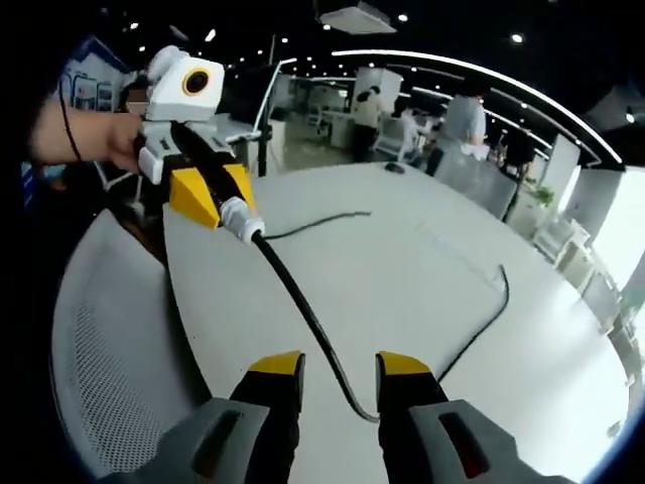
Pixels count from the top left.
What's the depth to the spot at (246, 146)? Measure in meters. Roughly is fine. Just the number. 1.72
Which is further into the scene, the spot at (404, 80) or the spot at (426, 191)? spot at (404, 80)
Seen from the camera, which is farther off, the spot at (450, 165) or the spot at (495, 345)? spot at (450, 165)
